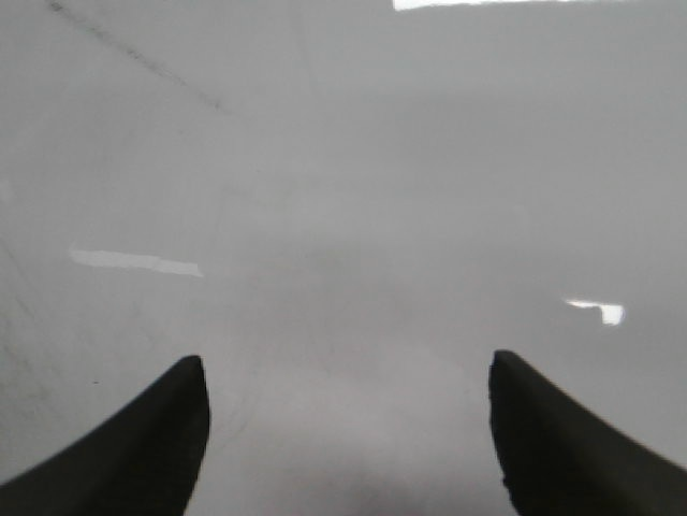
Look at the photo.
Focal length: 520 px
Input: Could you estimate how far the spot at pixel (571, 197) is from the camera? Reply in plain English.
Output: 21.1 centimetres, roughly.
Input: Could you estimate how far the spot at pixel (522, 61) is from the camera? Reply in plain English.
Output: 21.2 centimetres, roughly.
Input: Could you estimate how far the spot at pixel (232, 402) is from the camera? Reply in plain English.
Output: 25.4 centimetres, roughly.
Input: Could you estimate how far the spot at pixel (228, 151) is from the camera? Reply in plain English.
Output: 24.3 centimetres, roughly.
Input: Could you estimate how far the spot at pixel (325, 432) is from the camera? Reply in plain English.
Output: 24.3 centimetres, roughly.
